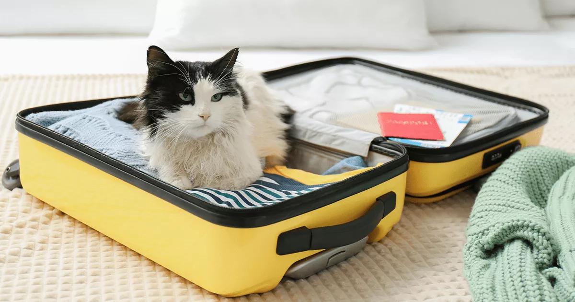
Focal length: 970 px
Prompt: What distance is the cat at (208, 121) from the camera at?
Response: Roughly 113.9 centimeters from the viewpoint.

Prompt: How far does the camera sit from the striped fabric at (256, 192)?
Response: Approximately 118.5 centimeters.

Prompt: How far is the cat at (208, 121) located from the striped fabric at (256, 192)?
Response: Around 11.3 centimeters.

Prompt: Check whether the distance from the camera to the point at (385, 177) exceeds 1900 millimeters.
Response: No.

